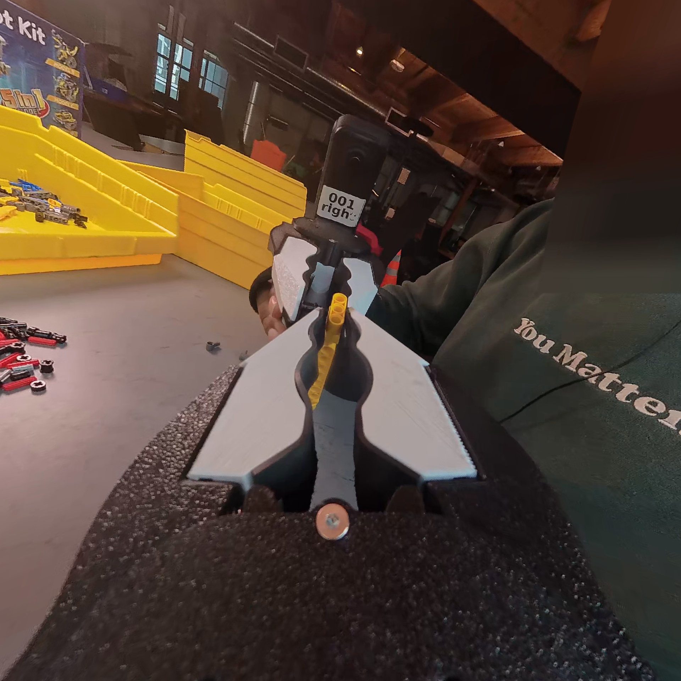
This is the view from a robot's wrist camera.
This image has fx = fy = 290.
Input: Am I right that the spot at column 108, row 270 is closer to the camera than the spot at column 77, row 495, or not? Return JSON.
Output: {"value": false}
Input: Distance between the spot at column 238, row 177 and the spot at column 108, row 270 please
Use inches. Return JSON.
Output: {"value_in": 17.0}
Input: Along the viewing direction, how far away is the spot at column 84, row 200 in inches? Return JSON.
Output: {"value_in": 17.0}
Input: What's the 3D distance the spot at column 84, row 200 to the spot at column 329, row 93 in inches? Return JSON.
Output: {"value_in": 226.8}
Input: Distance of the spot at column 238, row 177 from the lens in inches? Return JSON.
Output: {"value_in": 26.3}
